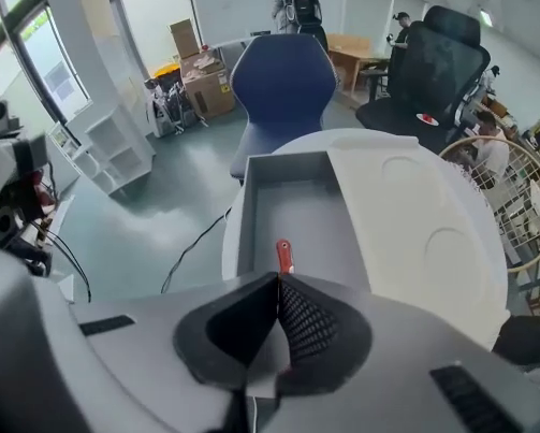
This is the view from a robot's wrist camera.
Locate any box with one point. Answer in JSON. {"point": [294, 203]}
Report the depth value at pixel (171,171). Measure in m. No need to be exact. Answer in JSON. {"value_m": 1.3}
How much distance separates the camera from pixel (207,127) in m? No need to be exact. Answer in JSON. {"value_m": 1.6}
